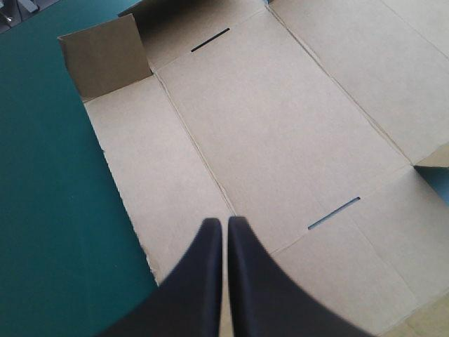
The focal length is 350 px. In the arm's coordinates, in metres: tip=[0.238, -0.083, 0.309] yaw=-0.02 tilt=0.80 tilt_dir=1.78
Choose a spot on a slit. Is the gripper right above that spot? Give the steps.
Slit: at (349, 203)
Spot straight below the gripper: (284, 281)
Offset right in the picture ≈ 0.073 m
Offset up in the picture ≈ 0.070 m
Picture right, in the arm's axes = (cos(yaw), sin(yaw)) = (cos(-0.02), sin(-0.02)) = (1.000, -0.020)
Picture up, in the arm's axes = (-sin(yaw), cos(yaw)) = (0.020, 1.000)
Move = offset right · picture right + offset up · picture up = 0.073 · (1.000, -0.020) + 0.070 · (0.020, 1.000) = (0.074, 0.069) m
New position = tip + move = (0.238, -0.083) + (0.074, 0.069) = (0.312, -0.014) m
Length of the move = √(0.074² + 0.069²) = 0.101 m
Lined up (within 0.02 m)? 0.101 ≥ 0.02, so no
